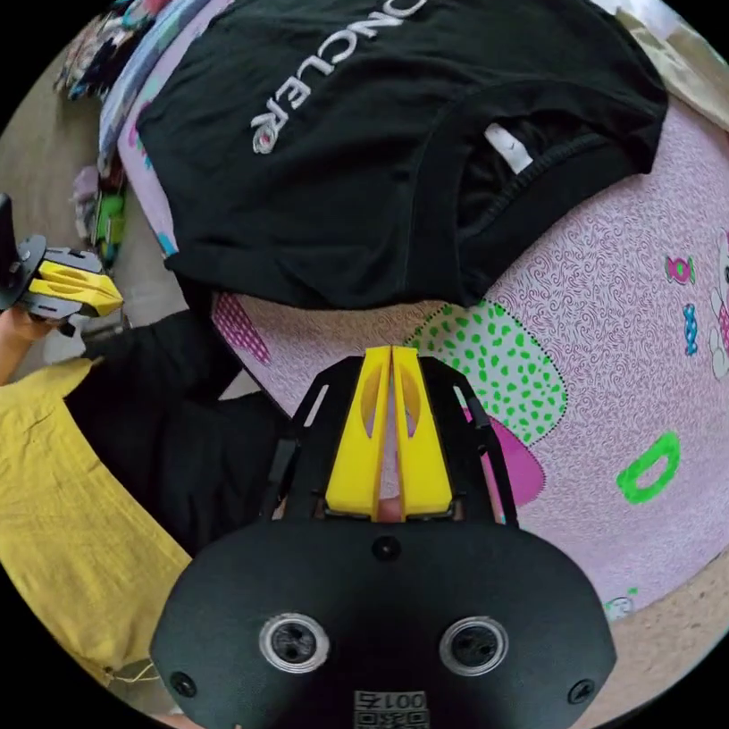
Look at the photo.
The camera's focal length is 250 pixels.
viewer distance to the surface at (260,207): 30 centimetres.
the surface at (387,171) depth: 22 centimetres.
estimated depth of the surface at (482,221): 20 centimetres.
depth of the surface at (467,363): 24 centimetres.
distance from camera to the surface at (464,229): 21 centimetres.
